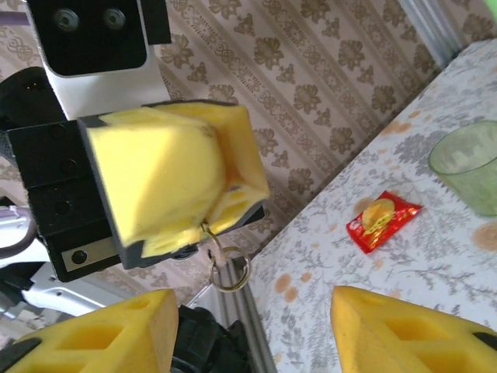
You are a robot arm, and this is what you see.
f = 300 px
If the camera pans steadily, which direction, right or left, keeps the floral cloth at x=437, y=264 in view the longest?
right

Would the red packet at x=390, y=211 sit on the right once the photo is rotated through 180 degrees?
no

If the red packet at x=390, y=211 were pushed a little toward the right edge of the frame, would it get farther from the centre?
yes

